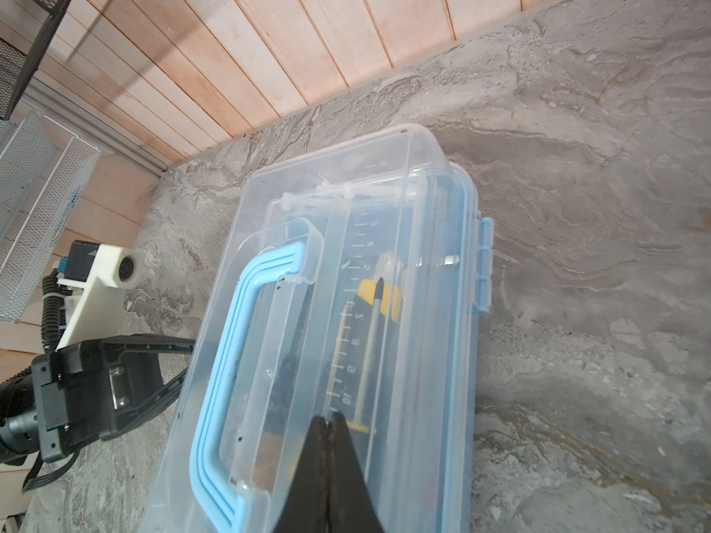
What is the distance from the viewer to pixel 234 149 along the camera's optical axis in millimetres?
515

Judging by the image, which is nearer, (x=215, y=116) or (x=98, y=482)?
(x=98, y=482)

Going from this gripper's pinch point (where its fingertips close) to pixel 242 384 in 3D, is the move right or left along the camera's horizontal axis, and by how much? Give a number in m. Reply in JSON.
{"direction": "left", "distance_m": 0.046}

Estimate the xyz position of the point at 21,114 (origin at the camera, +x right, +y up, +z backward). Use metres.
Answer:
(-0.608, 0.261, -0.473)

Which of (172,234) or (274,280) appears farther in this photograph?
(172,234)

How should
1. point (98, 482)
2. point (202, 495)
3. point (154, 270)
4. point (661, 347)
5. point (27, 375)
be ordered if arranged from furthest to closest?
point (154, 270)
point (98, 482)
point (27, 375)
point (661, 347)
point (202, 495)

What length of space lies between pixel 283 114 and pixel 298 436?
502 mm

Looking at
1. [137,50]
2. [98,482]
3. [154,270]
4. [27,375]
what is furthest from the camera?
[154,270]

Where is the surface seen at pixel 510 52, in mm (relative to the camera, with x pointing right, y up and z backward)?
(140, 184, -288)

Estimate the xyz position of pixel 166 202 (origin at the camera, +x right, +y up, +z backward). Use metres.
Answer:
(-0.409, 0.130, -0.600)

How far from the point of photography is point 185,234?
1.659 ft

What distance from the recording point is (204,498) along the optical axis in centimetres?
13.2

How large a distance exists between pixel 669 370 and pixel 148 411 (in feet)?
1.046

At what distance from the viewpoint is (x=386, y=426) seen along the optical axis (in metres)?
0.112

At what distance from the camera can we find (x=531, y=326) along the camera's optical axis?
208 millimetres

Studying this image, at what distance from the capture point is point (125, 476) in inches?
14.35

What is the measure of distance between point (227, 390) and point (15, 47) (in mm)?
738

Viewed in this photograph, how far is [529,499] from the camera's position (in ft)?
0.593

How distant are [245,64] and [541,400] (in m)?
0.512

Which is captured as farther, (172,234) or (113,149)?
(113,149)

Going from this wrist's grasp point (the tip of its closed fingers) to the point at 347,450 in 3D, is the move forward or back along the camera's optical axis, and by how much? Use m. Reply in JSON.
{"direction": "back", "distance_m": 0.018}

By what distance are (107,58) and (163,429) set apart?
56.1 cm

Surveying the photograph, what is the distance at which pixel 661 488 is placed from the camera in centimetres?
16.2

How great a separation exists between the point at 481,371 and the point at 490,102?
0.219m

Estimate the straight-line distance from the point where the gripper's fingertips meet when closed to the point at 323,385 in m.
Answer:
0.035

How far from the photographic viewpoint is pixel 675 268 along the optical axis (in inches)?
7.34

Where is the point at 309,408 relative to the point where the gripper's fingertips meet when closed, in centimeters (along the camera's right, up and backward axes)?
(-0.8, -0.9, -3.4)
